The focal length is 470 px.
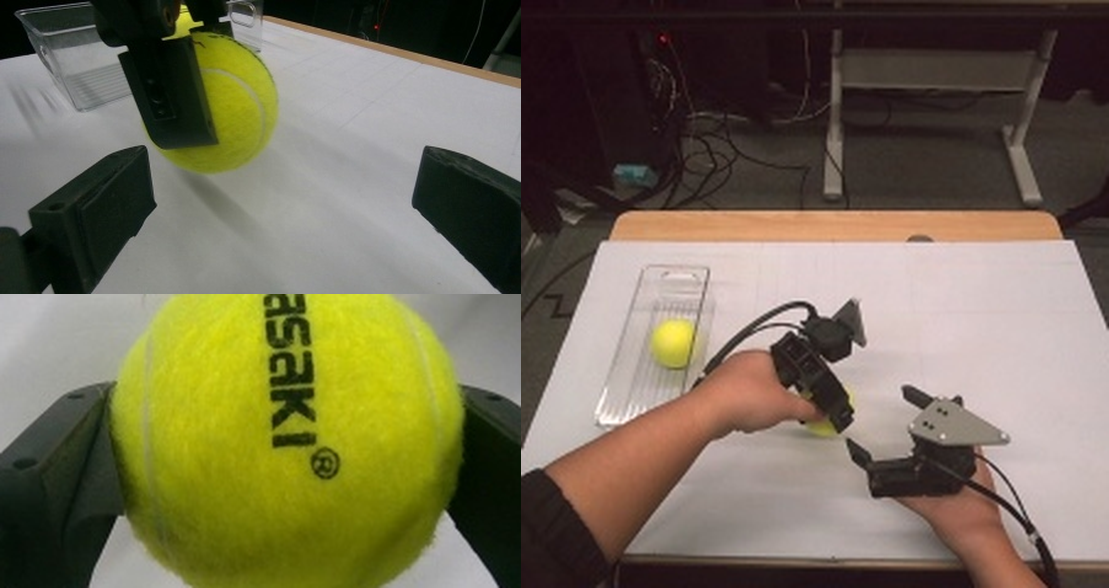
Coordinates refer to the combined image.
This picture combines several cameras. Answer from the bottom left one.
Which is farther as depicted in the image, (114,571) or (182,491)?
(114,571)

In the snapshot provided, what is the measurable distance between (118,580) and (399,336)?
140mm

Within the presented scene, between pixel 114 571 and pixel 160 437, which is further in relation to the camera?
pixel 114 571

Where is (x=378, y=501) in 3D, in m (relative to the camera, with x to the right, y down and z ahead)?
(0.016, 0.008, 0.066)

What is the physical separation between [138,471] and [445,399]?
0.048 metres

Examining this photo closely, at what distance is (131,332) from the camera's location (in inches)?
5.99

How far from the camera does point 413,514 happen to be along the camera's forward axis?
69mm

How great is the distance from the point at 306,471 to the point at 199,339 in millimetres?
24

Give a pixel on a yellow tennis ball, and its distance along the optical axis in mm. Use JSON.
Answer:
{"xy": [286, 438], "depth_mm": 63}

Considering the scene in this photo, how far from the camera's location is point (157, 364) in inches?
2.75

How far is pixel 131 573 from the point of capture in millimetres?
170

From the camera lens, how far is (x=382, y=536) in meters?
0.068

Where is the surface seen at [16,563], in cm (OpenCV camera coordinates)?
(-3.6, 1.8, 6.9)

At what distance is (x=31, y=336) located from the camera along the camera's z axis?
14.6 centimetres

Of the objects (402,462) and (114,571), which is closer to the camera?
(402,462)

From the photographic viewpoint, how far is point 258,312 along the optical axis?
6.6 centimetres

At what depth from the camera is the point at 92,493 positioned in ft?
0.251
